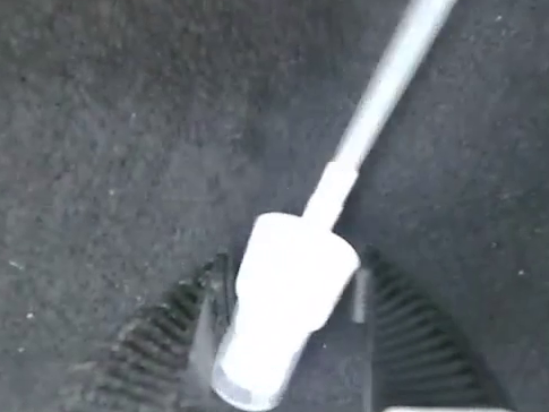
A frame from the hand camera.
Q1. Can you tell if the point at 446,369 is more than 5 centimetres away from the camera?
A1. Yes.

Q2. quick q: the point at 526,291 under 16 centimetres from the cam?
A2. Yes.

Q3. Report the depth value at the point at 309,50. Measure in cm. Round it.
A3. 12 centimetres from the camera.

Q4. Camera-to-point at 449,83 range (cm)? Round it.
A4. 12 centimetres or so.

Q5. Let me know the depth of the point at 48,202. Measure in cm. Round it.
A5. The depth is 12 centimetres.

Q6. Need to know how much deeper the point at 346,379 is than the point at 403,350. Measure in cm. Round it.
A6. Just about 4 centimetres.

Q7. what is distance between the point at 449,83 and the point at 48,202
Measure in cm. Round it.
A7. About 10 centimetres.

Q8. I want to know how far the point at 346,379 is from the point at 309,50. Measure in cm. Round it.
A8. Around 8 centimetres.

